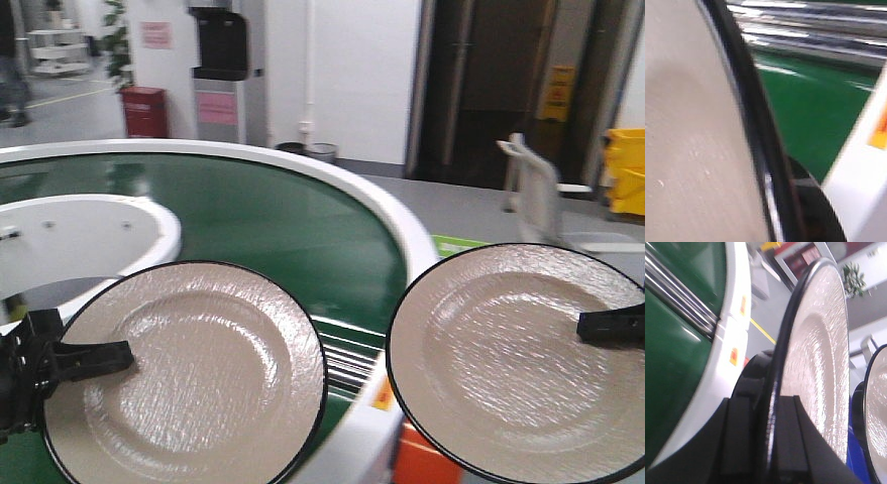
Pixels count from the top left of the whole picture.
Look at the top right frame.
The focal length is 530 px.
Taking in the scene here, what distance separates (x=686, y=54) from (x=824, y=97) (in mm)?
424

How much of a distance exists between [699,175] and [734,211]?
2.8 cm

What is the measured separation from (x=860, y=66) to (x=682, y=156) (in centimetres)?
39.3

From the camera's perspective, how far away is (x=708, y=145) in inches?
6.45

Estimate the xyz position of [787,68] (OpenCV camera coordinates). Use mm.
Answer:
(26, -63, 641)

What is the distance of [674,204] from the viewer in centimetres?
19.4

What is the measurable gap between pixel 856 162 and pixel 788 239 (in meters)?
0.369

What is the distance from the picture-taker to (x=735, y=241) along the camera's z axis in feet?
0.487

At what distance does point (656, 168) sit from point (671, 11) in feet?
0.240

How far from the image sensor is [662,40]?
169 millimetres

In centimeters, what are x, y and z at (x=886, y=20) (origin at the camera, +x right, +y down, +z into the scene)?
(12.5, -10.4, 55.1)

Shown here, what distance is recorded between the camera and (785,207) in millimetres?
104

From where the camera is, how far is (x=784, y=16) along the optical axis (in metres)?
0.710

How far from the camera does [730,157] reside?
15.0 cm

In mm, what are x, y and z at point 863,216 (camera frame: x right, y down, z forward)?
(80, 78, 430)

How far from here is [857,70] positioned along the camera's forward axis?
1.813 feet

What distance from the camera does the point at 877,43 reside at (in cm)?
54.3
